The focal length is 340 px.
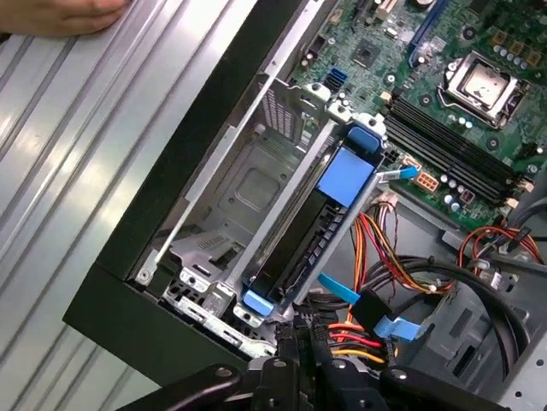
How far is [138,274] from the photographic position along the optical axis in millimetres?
180

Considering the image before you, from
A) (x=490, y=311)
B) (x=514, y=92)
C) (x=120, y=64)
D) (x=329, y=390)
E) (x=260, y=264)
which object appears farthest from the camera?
(x=120, y=64)

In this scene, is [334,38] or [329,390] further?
[334,38]

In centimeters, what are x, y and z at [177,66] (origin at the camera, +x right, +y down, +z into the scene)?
(-10.0, -14.9, 35.0)

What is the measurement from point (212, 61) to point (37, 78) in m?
0.190

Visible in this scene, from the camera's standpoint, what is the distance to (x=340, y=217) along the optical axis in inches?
7.54

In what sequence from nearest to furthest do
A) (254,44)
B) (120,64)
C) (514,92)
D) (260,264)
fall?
(254,44), (260,264), (514,92), (120,64)

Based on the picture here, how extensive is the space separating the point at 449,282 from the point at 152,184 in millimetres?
266

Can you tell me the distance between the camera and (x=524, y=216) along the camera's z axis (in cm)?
31.4

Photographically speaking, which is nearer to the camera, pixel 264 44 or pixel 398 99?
pixel 264 44

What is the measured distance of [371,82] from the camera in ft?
1.071

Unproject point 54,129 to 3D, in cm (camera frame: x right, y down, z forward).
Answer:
(-23.3, -8.5, 35.6)

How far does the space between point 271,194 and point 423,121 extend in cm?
16.2

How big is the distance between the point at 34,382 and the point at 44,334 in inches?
2.07

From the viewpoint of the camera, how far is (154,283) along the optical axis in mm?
178

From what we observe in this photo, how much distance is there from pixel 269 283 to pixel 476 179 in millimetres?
243

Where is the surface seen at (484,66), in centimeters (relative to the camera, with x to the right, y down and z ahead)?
(20.1, -13.6, 31.9)

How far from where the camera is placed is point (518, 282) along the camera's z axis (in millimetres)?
268

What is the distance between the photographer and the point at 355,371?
4.26 inches

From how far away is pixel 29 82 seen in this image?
35.8 centimetres

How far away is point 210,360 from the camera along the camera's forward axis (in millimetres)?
174

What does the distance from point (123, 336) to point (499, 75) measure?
1.244ft
